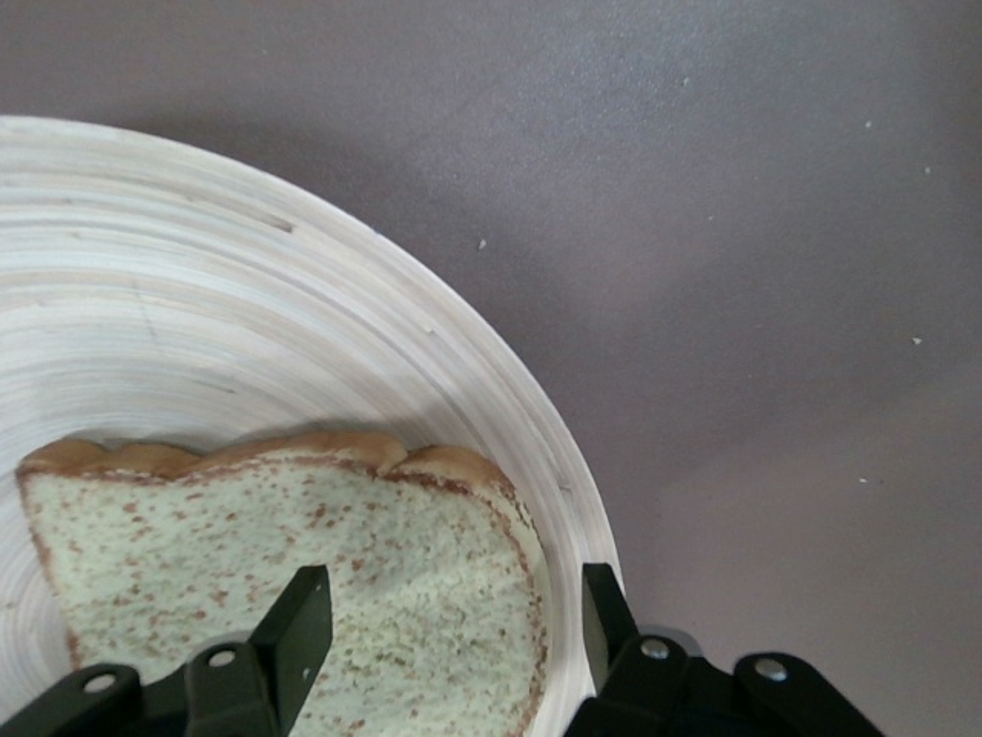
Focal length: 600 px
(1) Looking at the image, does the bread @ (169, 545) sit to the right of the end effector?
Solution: No
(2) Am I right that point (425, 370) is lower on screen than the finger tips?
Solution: No
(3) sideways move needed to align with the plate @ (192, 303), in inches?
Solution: 2.7 to the left
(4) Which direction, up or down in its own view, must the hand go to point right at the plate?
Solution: up
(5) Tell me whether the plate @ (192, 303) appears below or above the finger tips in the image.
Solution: Above
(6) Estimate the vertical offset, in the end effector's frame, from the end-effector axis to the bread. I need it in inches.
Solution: 0.5 up
